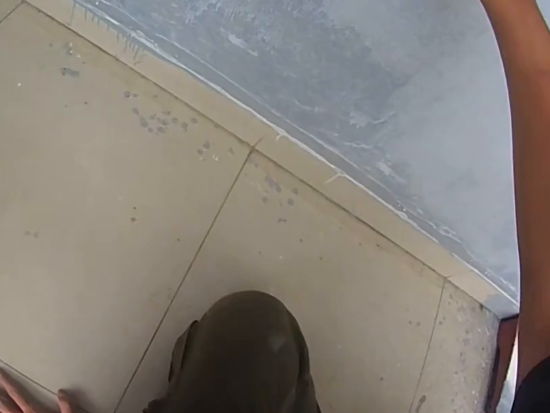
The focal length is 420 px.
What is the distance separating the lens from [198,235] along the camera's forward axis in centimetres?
74.9

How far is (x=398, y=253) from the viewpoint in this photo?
95.4cm

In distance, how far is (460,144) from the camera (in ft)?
2.184

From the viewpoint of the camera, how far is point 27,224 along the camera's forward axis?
611 mm

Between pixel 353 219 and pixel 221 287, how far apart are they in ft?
1.135

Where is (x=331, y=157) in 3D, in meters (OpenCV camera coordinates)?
(0.113, -0.095, 0.826)

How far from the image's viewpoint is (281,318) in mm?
603

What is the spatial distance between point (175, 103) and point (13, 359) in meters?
0.567

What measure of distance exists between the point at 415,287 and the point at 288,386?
0.498 m

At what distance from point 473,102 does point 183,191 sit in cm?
52.4

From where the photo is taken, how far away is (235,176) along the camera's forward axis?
81.5 cm

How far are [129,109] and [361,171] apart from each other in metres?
0.469

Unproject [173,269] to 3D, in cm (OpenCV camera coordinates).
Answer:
(-17.5, 11.1, 71.4)

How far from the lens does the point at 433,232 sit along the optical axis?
0.904m

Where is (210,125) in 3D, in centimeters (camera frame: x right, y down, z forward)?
(-12.9, -16.2, 82.4)

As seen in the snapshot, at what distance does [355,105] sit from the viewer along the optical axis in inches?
26.97

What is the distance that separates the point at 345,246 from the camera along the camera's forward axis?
89.1cm
